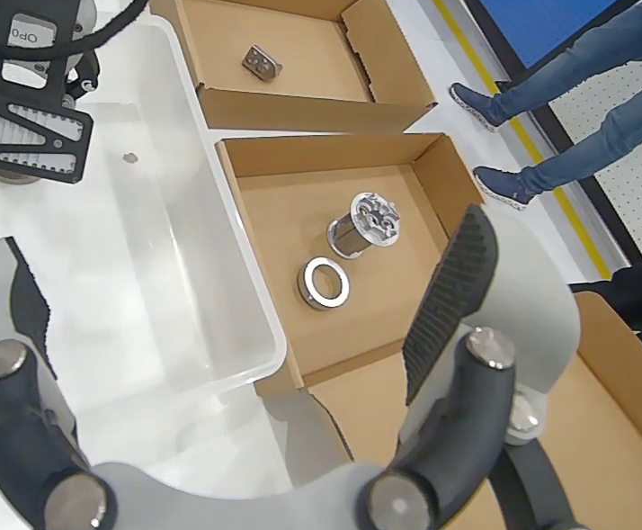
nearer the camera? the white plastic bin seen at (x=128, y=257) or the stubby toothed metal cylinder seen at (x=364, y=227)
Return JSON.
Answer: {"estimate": "white plastic bin"}
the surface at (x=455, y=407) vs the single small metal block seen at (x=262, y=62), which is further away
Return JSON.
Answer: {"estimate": "single small metal block seen at (x=262, y=62)"}
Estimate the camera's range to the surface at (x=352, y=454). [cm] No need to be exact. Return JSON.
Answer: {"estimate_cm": 30}
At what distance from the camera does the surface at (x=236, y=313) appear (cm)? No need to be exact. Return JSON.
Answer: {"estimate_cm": 32}
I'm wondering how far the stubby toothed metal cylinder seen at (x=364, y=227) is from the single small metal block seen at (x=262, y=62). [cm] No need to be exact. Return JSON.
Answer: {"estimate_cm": 23}
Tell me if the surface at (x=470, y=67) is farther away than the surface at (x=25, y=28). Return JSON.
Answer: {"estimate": true}
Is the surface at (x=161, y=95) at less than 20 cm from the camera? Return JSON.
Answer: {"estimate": false}
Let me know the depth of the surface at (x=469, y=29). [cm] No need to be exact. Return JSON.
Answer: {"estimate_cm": 210}
